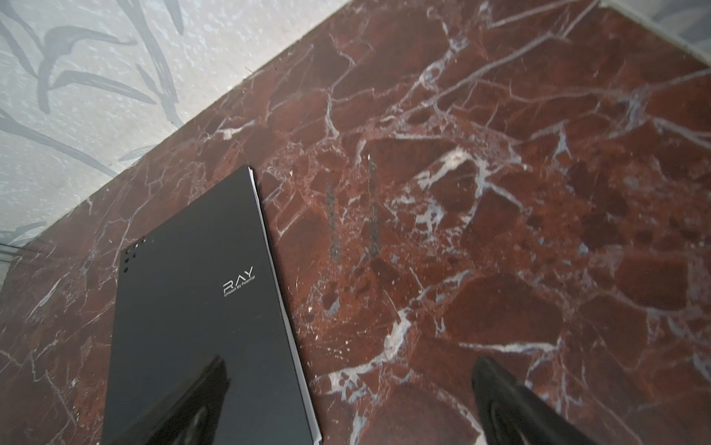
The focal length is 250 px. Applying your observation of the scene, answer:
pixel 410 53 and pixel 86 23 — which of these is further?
pixel 86 23

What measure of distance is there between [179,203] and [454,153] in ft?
1.300

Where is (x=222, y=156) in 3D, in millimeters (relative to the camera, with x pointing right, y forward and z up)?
(-192, 388, 97)

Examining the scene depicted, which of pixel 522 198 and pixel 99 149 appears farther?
pixel 99 149

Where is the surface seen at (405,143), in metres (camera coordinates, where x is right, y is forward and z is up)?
(0.061, 0.261, 0.078)

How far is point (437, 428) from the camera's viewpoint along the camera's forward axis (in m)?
0.171

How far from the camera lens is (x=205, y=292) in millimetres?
298

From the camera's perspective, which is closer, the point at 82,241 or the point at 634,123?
the point at 634,123

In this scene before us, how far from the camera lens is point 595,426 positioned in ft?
0.471

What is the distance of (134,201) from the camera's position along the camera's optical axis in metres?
0.452

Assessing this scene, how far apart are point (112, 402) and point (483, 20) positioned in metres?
0.593

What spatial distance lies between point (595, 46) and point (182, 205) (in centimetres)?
51.1

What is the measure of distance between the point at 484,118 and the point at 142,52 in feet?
1.685

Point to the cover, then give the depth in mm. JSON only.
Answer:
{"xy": [193, 307], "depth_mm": 296}

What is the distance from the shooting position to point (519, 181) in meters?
0.204

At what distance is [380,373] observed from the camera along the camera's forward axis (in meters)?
0.197

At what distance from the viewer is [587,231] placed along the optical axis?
17.5cm

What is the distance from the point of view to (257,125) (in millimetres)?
379
